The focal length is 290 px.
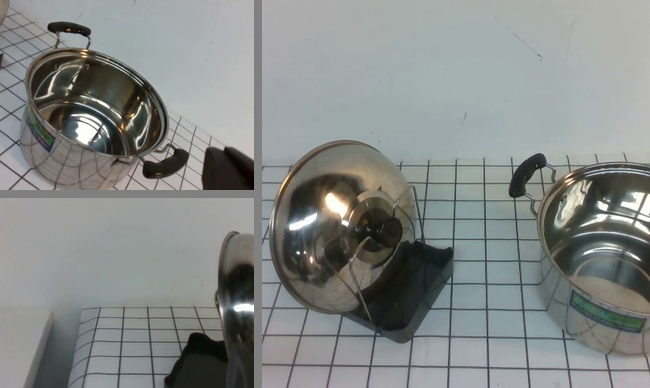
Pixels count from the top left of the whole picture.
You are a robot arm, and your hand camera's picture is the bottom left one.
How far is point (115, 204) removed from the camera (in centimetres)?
55.9

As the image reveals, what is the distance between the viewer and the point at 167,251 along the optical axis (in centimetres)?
60.1

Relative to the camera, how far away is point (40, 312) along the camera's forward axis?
653 millimetres

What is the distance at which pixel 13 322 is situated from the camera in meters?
0.61

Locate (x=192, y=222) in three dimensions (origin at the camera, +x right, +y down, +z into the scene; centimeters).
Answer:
(12.8, -14.0, 57.4)

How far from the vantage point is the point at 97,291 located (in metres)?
0.64

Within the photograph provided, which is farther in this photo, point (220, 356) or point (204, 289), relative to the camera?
point (204, 289)

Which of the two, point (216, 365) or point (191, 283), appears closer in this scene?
point (216, 365)

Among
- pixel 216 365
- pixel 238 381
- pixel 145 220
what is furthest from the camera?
pixel 145 220

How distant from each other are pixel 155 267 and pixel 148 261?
2.1 cm

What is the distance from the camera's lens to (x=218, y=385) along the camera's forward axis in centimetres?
42.7

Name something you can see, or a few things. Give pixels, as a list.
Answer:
- lid (249,290)

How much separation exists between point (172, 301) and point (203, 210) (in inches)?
8.01

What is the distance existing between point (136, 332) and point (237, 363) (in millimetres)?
461

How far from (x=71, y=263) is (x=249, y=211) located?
367 mm

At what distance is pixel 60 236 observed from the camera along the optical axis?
23.08 inches

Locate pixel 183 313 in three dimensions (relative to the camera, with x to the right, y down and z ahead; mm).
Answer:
(118, 44, 622)

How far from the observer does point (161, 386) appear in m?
0.42
